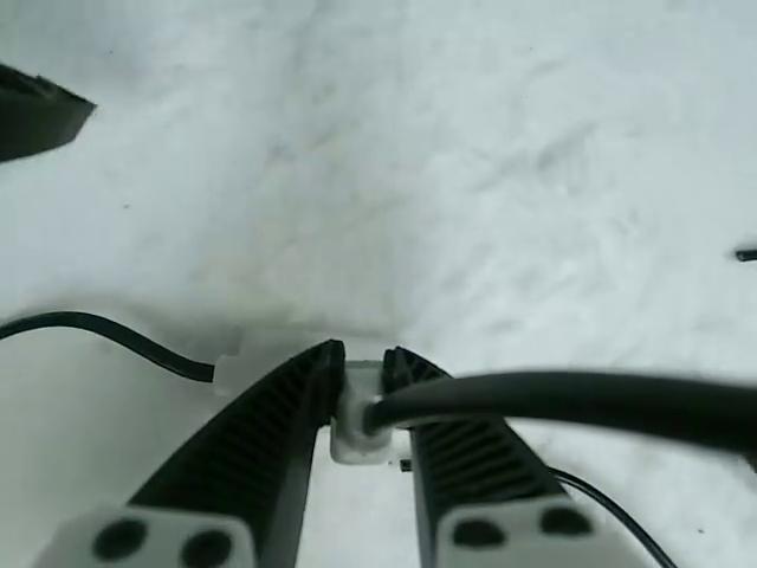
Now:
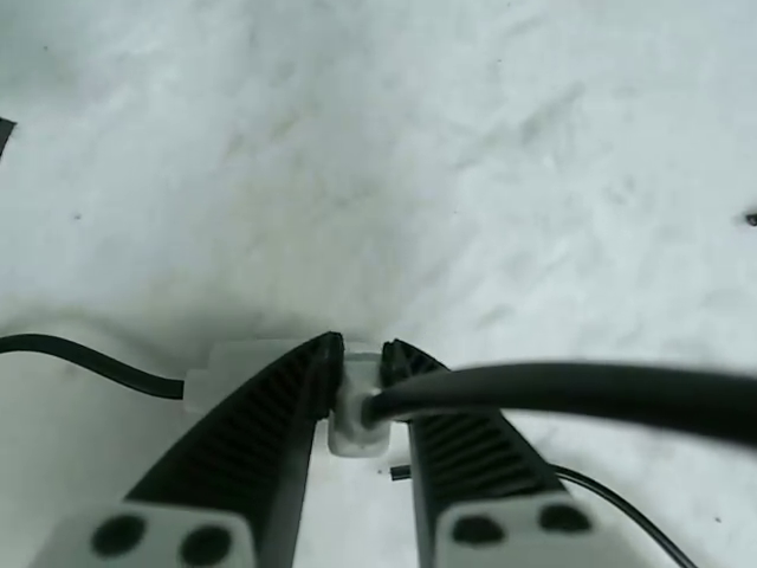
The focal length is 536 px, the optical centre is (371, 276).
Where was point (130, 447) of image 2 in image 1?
[158, 424]
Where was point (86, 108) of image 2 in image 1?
[142, 109]
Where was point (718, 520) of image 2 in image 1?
[701, 530]
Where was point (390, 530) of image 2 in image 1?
[396, 520]
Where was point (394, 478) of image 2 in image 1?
[404, 469]
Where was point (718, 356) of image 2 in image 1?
[708, 379]
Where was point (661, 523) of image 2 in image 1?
[649, 531]
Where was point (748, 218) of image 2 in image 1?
[737, 254]
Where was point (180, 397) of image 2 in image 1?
[210, 380]
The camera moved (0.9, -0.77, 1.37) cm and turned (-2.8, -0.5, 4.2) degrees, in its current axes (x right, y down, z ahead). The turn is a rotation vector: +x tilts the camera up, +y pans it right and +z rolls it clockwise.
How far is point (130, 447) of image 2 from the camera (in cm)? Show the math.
Same point in image 1: (158, 424)
Lens distortion: small
Without the rotation = (158, 424) rotated by (2.8, 0.5, -4.2) degrees = (176, 410)
Shift in x = 176 − 130 = 46 px
Pixels from centre = 176 − 371 = -195 px
Depth = (focal length × move right − pixels from centre × move ahead) / shift = (536 × 0.9 − (-195) × 1.37) / 46 = (482.4 − (-267.15)) / 46 = 749.55 / 46 = 16.3 cm
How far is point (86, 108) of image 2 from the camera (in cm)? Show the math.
Same point in image 1: (142, 109)
Lens distortion: small
Without the rotation = (142, 109) rotated by (2.8, 0.5, -4.2) degrees = (131, 98)
Shift in x = 131 − 86 = 45 px
Pixels from centre = 131 − 371 = -240 px
Depth = (focal length × move right − pixels from centre × move ahead) / shift = (536 × 0.9 − (-240) × 1.37) / 45 = (482.4 − (-328.8)) / 45 = 811.2 / 45 = 18.0 cm
